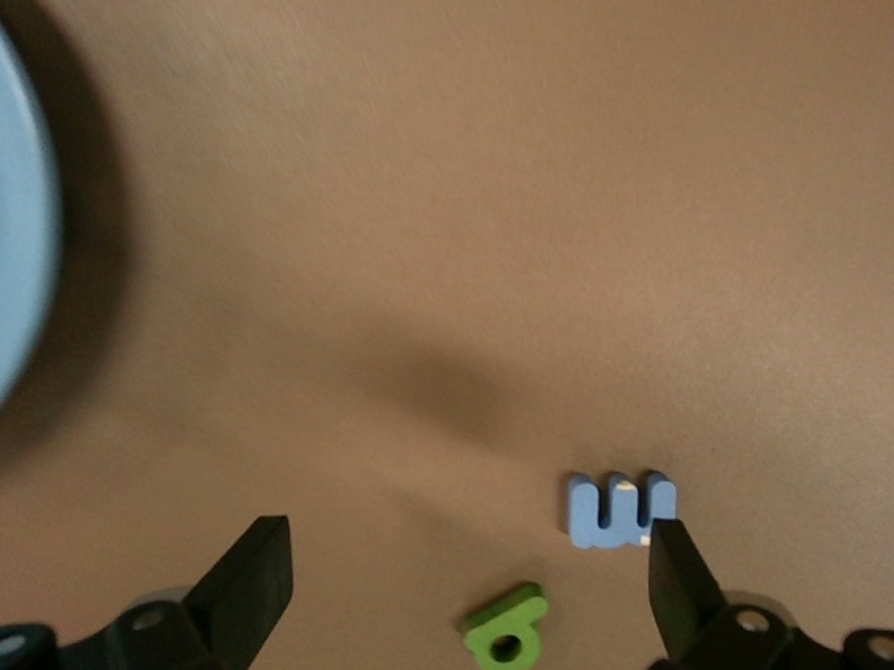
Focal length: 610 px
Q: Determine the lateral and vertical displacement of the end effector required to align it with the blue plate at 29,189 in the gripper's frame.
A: Aligning the claw with the blue plate at 29,189 in the tool frame takes 0.121 m to the left and 0.098 m up.
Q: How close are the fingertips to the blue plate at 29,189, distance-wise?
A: The gap between the jaw tips and the blue plate at 29,189 is about 0.156 m.
